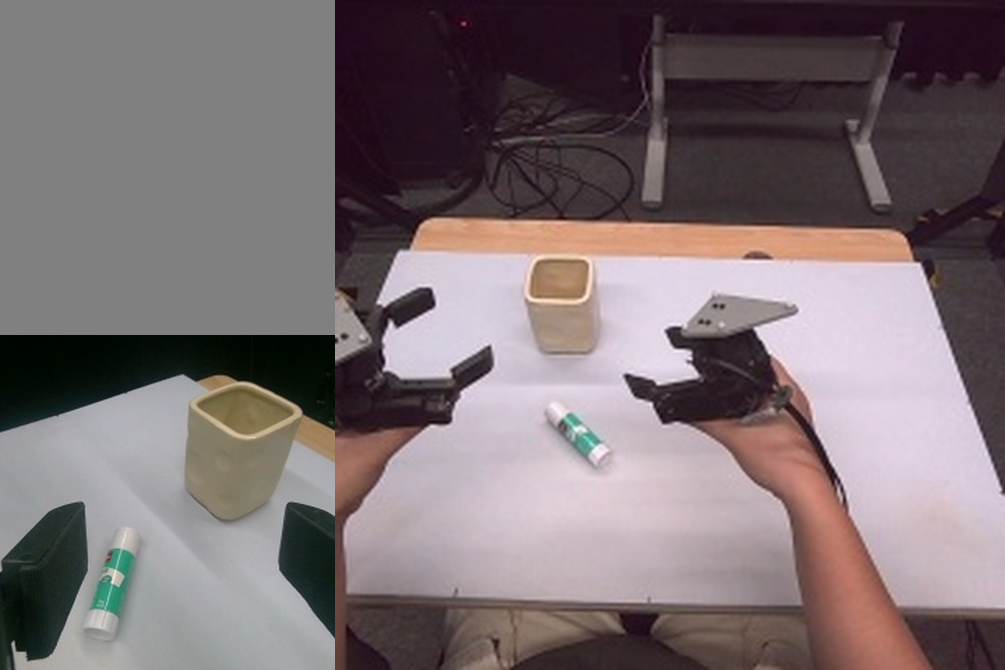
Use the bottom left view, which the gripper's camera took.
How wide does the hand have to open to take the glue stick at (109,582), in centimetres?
approximately 2.3 centimetres
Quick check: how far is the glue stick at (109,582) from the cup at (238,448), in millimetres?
approximately 151 millimetres
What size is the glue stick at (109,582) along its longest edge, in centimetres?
approximately 9.8 centimetres
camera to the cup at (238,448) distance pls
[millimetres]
approximately 247 millimetres
